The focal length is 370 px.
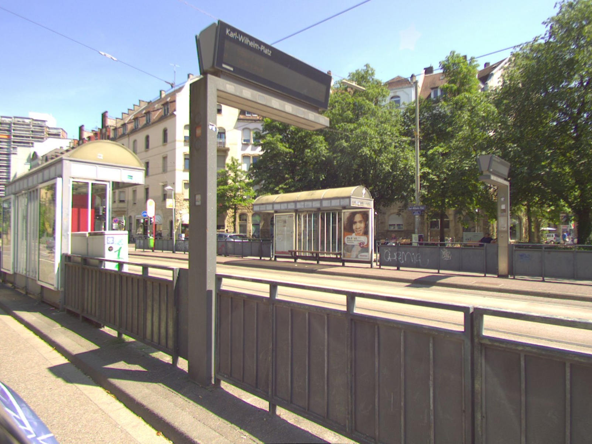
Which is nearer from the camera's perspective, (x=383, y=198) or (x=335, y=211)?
(x=335, y=211)

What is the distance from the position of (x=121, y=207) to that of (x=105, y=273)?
53.8m

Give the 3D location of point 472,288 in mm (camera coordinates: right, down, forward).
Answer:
(4406, 1622, 9065)

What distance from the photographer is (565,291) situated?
25.7 ft

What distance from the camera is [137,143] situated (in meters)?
51.9

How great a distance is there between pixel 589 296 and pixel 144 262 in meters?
8.52

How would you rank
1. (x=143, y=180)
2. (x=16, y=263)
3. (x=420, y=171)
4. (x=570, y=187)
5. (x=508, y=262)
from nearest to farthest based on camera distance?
(x=143, y=180) → (x=16, y=263) → (x=508, y=262) → (x=570, y=187) → (x=420, y=171)

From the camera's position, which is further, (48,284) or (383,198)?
(383,198)

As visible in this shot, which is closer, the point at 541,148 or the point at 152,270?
the point at 152,270

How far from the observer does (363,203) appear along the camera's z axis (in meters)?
12.8

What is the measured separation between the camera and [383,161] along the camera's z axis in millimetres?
22220

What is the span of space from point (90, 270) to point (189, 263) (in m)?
12.6

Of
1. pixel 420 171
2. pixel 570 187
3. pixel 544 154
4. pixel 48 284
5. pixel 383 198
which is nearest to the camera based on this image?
pixel 48 284

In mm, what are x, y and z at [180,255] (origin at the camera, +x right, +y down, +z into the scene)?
(-7012, 1964, 22624)

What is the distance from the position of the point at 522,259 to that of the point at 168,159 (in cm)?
4250

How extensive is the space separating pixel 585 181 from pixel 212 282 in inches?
778

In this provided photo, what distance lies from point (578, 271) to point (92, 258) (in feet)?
35.1

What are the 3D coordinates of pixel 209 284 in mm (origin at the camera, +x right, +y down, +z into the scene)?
(-2428, 1711, 10485)

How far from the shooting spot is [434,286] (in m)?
9.63

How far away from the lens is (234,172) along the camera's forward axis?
42189 millimetres

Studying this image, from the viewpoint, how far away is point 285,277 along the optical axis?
1201 centimetres

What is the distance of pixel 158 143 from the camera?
47.5 metres

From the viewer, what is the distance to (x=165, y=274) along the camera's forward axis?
43.4ft
